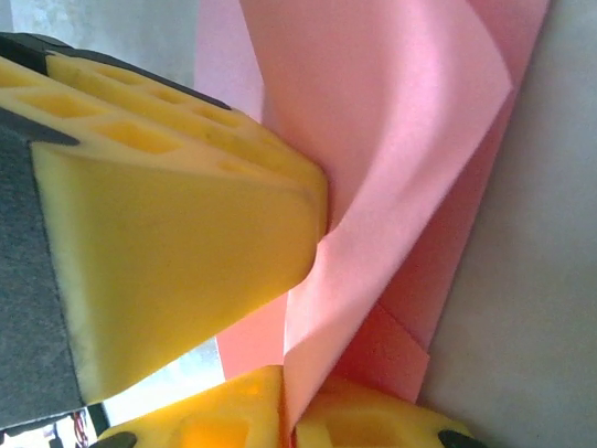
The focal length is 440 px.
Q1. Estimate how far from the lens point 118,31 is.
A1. 7.1 in

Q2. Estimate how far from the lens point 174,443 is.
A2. 2.5 in

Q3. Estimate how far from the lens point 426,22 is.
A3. 2.3 in

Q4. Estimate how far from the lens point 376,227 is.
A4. 2.7 in

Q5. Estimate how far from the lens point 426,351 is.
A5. 2.9 in

